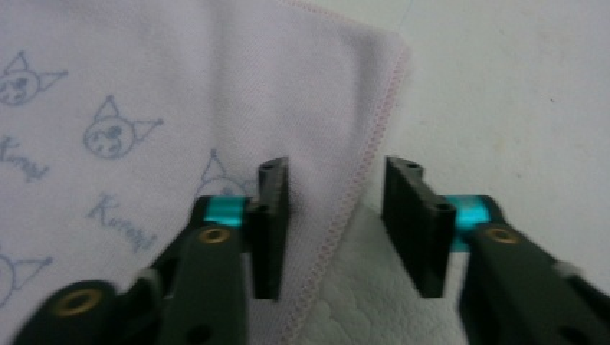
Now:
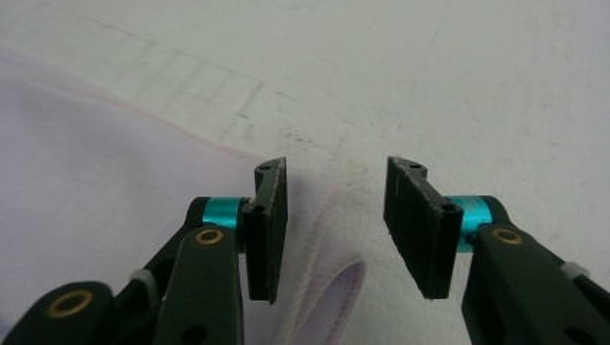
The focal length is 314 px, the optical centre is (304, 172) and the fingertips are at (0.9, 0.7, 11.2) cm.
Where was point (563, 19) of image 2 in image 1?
[550, 43]
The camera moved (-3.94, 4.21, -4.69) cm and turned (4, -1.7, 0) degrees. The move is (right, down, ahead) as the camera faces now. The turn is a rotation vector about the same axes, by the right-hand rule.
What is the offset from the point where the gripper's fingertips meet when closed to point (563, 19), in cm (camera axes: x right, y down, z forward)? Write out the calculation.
Match in image 1: (550, 43)
Lens distortion: small
Without the rotation = (550, 43) rotated by (-4, 1.7, 0) degrees = (559, 65)
Shift in y = 65 − 19 = 46 px
Pixels from centre = 65 − 172 = -107 px
Depth = (focal length × move down − pixels from centre × move ahead) ÷ shift = (314 × 4.21 − (-107) × (-4.69)) ÷ 46 = (1321.94 − 501.83) ÷ 46 = 820.11 ÷ 46 = 17.8 cm
Right of the camera ≈ 14.8 cm
Down from the camera ≈ -8.8 cm
Offset = (right, down, depth) − fingertips = (14.8, -8.8, 17.8) − (0.9, 0.7, 11.2) = (13.9, -9.5, 6.6) cm
Would the fingertips close on that exact spot? no
